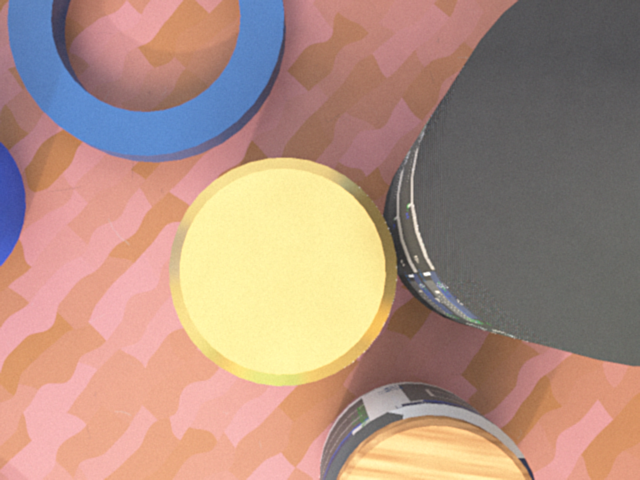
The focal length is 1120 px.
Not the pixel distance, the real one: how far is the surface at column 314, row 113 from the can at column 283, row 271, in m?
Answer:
0.130
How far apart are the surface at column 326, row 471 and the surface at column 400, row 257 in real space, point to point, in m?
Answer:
0.082
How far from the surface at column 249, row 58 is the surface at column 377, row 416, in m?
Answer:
0.158
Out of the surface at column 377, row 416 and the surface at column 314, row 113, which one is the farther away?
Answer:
surface at column 314, row 113
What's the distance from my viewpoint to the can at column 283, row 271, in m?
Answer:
0.359
